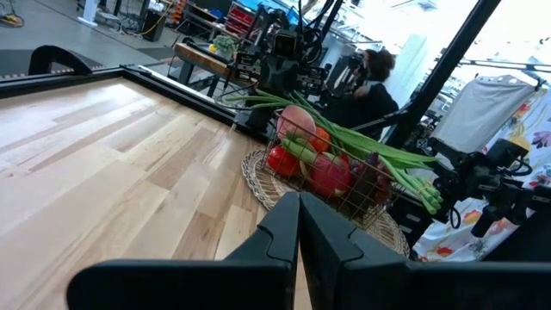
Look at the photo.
Which one is more distant from the lens: the point at 439,88 or the point at 118,232?
Answer:
point at 439,88
How much distance lies between the point at 439,88 and the point at 118,232, point to point? Answer in centimetres. Roughly is fine. Just the number.
Answer:
74
Let me check the distance from the point at 348,259 to the point at 309,110. Answer in centimetres. Roughly is fine. Just the number.
Answer:
60
Could you estimate how far the point at 318,220 is from the camera? Answer in centimetres. Roughly is fine. Just the number.
Answer:
8
Quick one: depth of the point at 348,259? Answer in centimetres. Roughly is fine. Just the number.
Answer:
6
Range to the point at 309,110? Answer in centimetres. Roughly is fine. Just the number.
Answer:
65
Distance of the point at 73,127 from camera < 20 cm?
Answer:
no
distance from camera to the point at 175,245? Answer in centimetres. Roughly is fine. Just the number.
Answer:
31
